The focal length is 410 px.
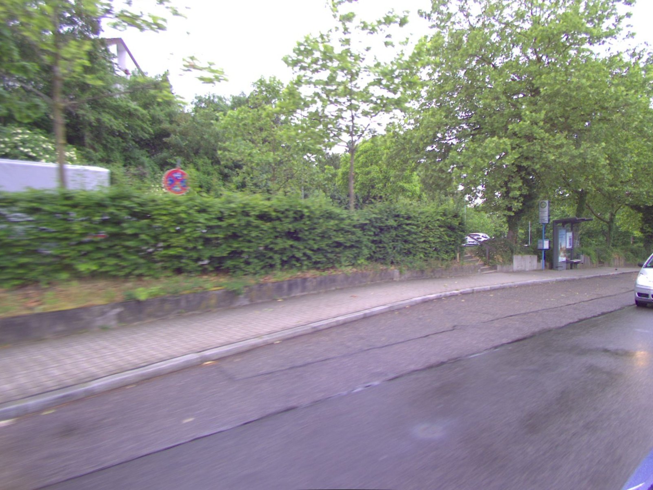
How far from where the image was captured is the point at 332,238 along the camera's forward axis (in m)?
10.9

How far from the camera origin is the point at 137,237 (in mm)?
7447

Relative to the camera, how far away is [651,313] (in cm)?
845

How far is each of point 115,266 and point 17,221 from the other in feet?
5.02

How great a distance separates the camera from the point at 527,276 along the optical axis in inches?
628

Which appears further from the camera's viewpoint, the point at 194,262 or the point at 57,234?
the point at 194,262

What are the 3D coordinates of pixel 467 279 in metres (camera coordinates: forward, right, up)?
(13.66, 4.82, -1.14)

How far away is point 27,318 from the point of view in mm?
5490

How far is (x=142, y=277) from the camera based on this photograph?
7.65m

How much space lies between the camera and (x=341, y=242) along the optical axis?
458 inches

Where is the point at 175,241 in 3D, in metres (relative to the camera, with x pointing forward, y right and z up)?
(7.77, -2.83, 0.06)

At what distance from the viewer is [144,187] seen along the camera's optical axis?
751 cm

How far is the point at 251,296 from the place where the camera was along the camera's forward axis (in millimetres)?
8377

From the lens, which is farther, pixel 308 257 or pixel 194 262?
pixel 308 257

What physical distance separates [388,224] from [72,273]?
857cm

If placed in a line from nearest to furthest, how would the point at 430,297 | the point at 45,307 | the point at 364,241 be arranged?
1. the point at 45,307
2. the point at 430,297
3. the point at 364,241

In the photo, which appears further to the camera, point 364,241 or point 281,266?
point 364,241

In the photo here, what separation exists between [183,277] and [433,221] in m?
9.80

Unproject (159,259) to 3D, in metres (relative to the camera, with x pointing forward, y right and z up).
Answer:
(7.86, -3.16, -0.25)

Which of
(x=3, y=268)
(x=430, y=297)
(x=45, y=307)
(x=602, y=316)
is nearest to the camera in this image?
(x=45, y=307)

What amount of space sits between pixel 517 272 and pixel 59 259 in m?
16.5

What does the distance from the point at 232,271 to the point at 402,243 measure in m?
6.26

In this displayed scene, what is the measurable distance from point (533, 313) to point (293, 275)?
5.33 metres
